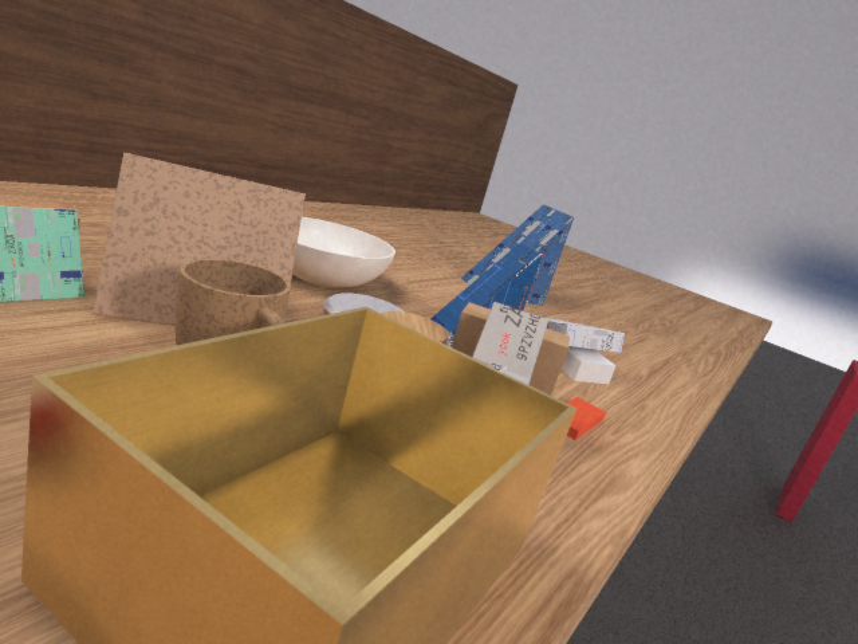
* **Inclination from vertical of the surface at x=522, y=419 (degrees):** 0°
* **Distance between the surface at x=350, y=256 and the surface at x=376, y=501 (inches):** 14 inches
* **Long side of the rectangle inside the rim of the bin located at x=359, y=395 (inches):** 7 inches
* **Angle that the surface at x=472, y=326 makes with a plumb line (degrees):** 0°
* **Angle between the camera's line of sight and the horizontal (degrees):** 18°
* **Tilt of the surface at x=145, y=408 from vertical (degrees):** 0°
